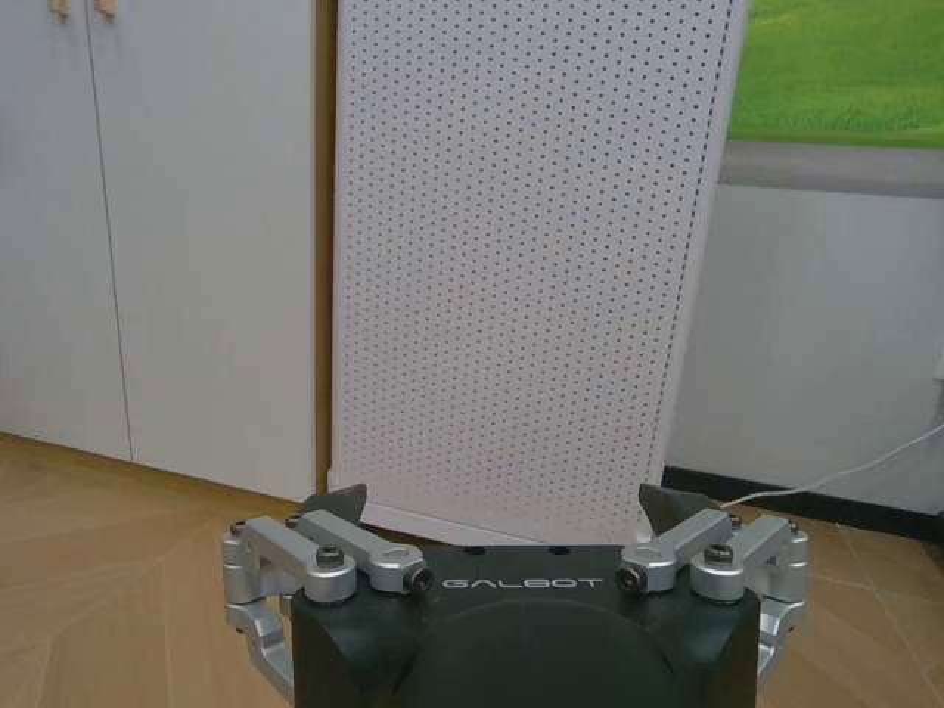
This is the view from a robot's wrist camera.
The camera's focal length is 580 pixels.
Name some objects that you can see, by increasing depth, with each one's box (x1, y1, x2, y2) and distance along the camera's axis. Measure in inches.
white perforated board: [330, 0, 746, 543], 32.0 in
white cabinet: [90, 0, 314, 497], 35.5 in
green grass picture: [730, 0, 944, 148], 42.4 in
white cabinet: [0, 0, 128, 459], 44.6 in

